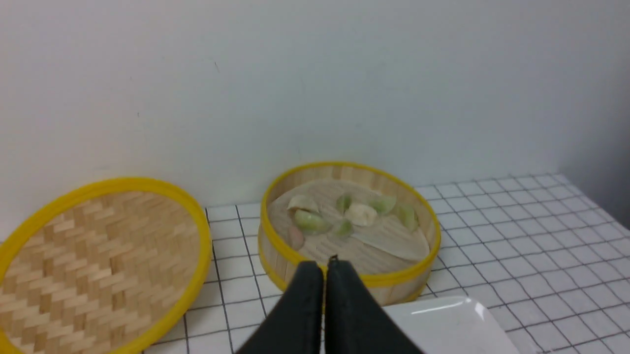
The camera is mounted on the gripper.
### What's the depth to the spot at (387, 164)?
roughly 784 millimeters

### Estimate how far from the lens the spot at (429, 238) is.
roughly 646 millimeters

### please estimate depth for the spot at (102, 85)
roughly 536 millimeters

